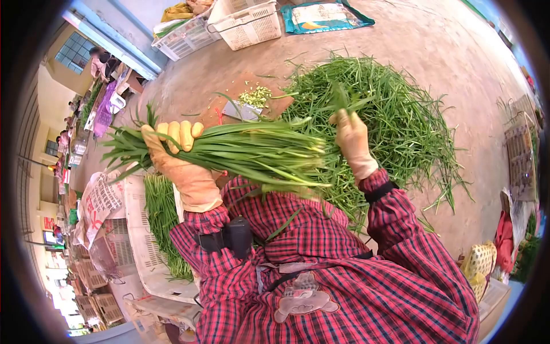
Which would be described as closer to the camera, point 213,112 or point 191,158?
point 191,158

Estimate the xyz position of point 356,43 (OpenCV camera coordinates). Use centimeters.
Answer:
(54.1, -92.2, 94.9)

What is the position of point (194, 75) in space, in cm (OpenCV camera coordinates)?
(-75.0, -80.2, 121.2)

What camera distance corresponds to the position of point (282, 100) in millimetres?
640

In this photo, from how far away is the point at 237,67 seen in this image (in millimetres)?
1086

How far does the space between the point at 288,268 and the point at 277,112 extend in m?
0.519

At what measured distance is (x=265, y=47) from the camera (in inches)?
42.81

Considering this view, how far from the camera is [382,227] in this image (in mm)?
292

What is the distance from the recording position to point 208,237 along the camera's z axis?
9.97 inches

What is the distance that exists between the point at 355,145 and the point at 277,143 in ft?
0.507

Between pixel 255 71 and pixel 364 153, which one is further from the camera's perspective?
pixel 255 71

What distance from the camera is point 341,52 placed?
926mm

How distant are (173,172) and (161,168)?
0.066 ft

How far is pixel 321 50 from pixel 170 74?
1.471 meters

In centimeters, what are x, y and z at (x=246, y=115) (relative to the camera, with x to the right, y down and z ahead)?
(-14.1, -21.4, 66.0)

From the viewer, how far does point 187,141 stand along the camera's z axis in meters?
0.226

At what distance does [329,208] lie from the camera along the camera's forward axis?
2.276ft

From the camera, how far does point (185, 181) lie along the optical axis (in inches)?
9.11

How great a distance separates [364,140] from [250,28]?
1.202 meters

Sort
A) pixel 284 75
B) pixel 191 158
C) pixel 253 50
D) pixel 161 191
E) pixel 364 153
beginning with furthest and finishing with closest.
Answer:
pixel 253 50 → pixel 284 75 → pixel 161 191 → pixel 364 153 → pixel 191 158

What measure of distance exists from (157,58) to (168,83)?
360 millimetres

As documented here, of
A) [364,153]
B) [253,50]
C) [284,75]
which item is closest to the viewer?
[364,153]

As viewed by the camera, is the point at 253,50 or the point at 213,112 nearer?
the point at 213,112
